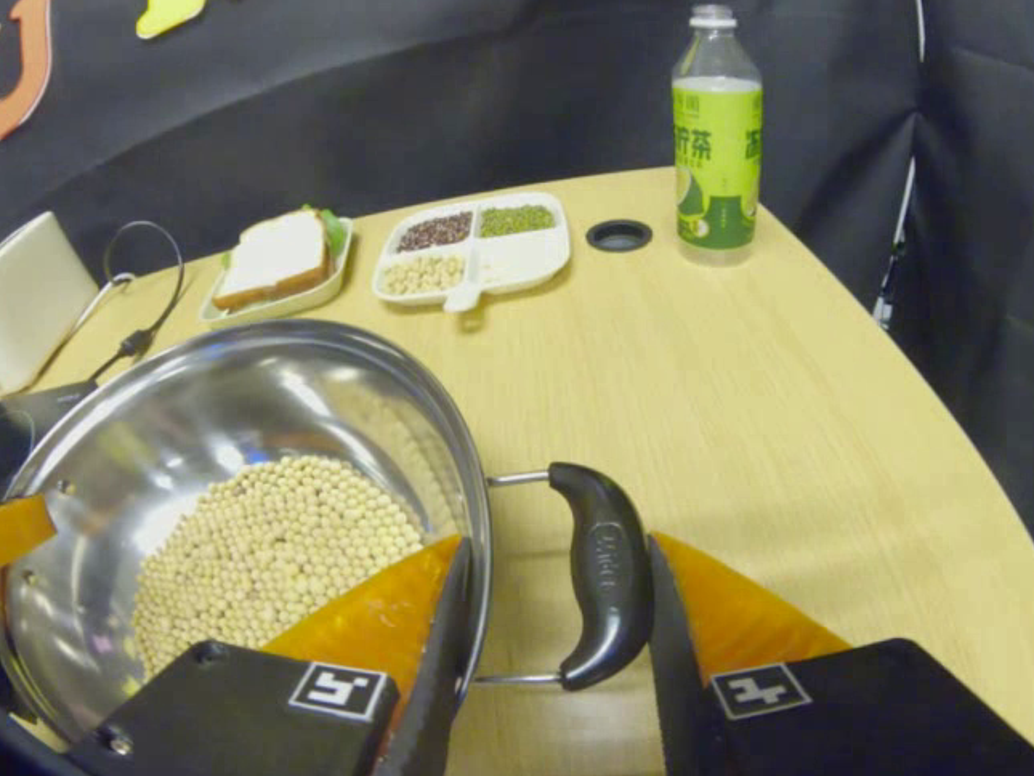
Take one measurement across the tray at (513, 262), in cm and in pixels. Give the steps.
Actual size ~ 16.9 cm
Edge pixels: (373, 271), (567, 237)
Size in the image = sqrt((567 - 373)**2 + (271 - 237)**2) = 197 px
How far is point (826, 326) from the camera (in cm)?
30.0
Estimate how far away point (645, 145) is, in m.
0.659
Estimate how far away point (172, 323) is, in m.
0.442
